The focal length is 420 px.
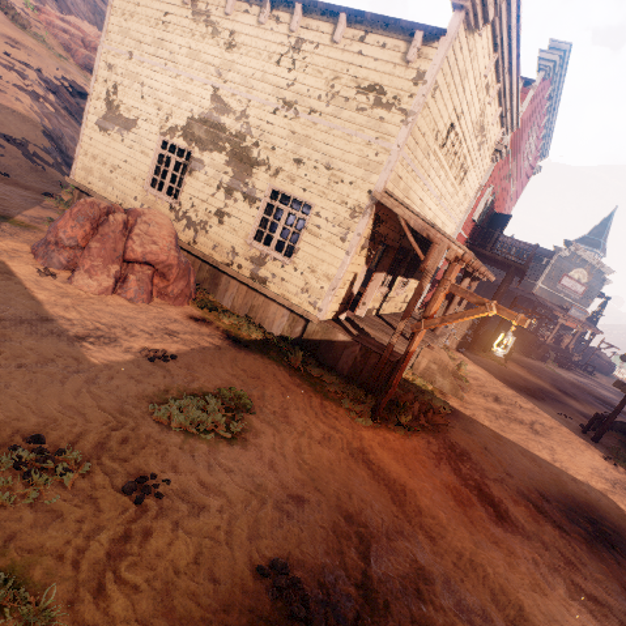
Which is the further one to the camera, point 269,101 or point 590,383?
point 590,383

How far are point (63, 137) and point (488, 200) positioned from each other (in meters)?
21.9

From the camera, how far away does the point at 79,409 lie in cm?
492

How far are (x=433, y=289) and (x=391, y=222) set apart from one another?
1142cm

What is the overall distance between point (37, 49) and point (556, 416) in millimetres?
34035

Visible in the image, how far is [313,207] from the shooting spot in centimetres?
1011

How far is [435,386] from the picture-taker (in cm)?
1282

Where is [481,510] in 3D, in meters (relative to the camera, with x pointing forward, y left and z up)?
(6.87, -2.80, -3.32)

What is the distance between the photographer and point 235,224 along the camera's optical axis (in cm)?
1108

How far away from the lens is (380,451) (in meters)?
7.30

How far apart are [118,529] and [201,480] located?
1211mm

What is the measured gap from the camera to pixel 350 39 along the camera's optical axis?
31.8ft

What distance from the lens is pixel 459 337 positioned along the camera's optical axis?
67.8 ft

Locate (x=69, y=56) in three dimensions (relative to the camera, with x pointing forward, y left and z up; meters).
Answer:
(31.67, 17.93, 18.62)

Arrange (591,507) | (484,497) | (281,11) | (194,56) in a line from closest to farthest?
(484,497)
(591,507)
(281,11)
(194,56)

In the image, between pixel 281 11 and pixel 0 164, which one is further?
pixel 0 164

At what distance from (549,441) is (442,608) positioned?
983 cm

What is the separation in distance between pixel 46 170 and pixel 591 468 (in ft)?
73.0

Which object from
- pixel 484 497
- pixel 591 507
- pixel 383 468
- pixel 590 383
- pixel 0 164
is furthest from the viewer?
pixel 590 383

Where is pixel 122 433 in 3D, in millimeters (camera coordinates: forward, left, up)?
(4797, 2306, -1459)

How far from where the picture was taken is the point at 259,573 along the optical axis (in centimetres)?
378

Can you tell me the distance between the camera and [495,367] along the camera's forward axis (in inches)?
818

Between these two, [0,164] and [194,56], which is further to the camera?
[0,164]
